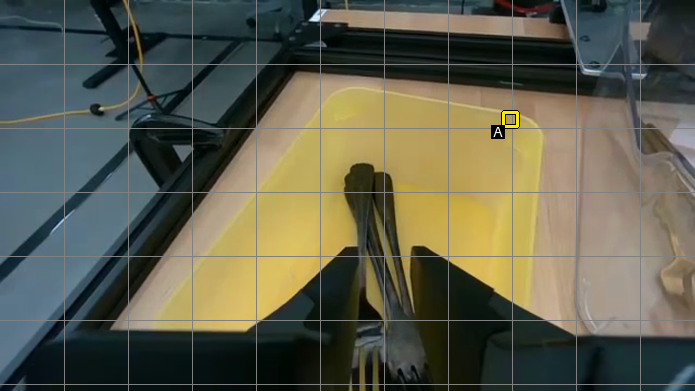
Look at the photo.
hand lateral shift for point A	Right 8 cm.
